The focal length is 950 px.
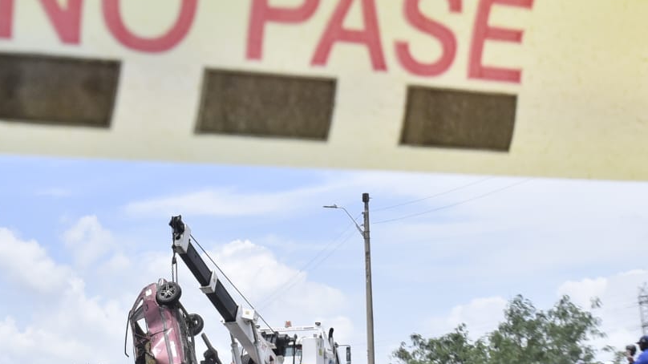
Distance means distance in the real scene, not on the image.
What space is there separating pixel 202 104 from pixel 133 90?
0.19 metres

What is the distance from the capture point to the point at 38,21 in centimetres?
229

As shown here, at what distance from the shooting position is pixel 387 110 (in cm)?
274

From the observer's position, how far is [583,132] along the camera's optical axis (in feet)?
10.1

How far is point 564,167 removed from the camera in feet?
10.1

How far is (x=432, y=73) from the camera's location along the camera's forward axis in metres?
2.78

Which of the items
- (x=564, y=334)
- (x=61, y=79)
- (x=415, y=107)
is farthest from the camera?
(x=564, y=334)

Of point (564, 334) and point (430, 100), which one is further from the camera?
point (564, 334)

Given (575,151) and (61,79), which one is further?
(575,151)

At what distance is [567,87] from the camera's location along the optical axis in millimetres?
3041

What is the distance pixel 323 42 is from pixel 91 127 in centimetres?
68

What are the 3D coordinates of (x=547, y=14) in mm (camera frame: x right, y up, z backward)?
(681, 510, -2950)

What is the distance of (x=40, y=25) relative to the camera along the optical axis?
230cm

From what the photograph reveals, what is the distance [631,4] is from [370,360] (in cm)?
3596

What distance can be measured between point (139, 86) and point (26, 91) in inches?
11.3

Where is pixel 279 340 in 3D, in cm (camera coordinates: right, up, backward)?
(-113, -400, -2392)

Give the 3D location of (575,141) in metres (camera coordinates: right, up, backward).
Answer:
(0.80, 0.13, -3.08)

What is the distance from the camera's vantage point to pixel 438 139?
9.32ft

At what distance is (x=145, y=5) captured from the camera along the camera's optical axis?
241cm

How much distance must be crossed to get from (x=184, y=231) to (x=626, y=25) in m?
16.2

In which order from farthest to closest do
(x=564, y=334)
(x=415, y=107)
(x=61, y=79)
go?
(x=564, y=334)
(x=415, y=107)
(x=61, y=79)

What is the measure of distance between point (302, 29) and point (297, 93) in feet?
0.57
